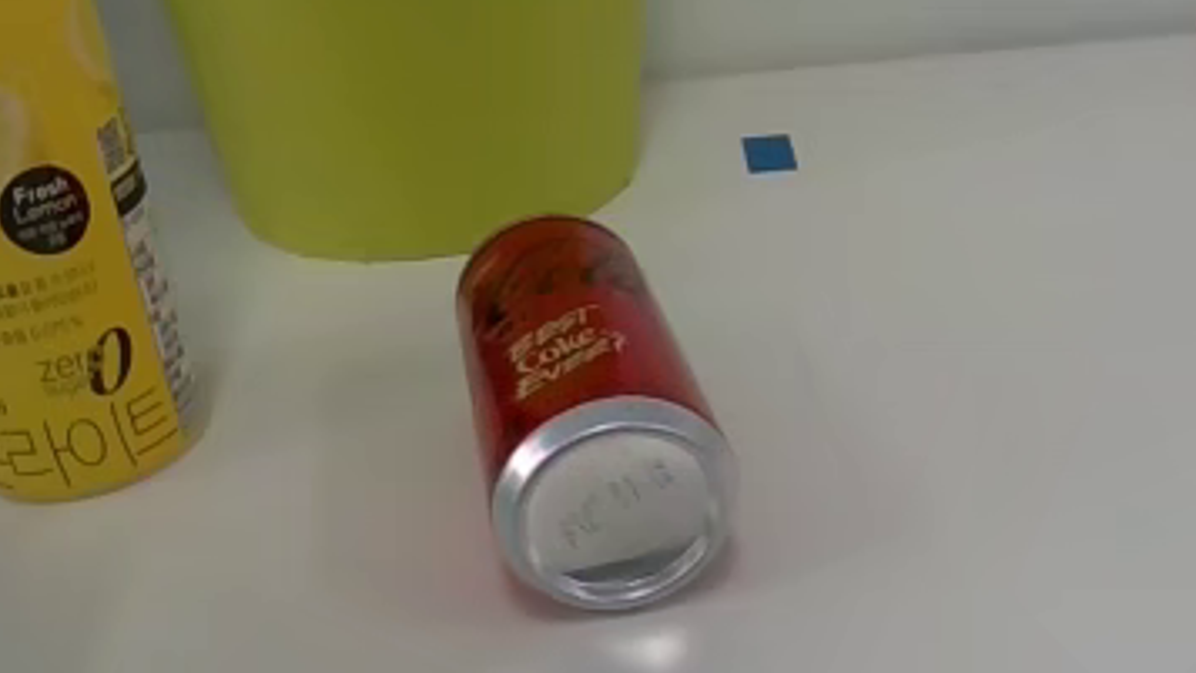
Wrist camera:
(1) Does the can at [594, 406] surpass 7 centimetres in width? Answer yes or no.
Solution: No.
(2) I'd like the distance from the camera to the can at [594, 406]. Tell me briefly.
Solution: 26.5 centimetres or so.
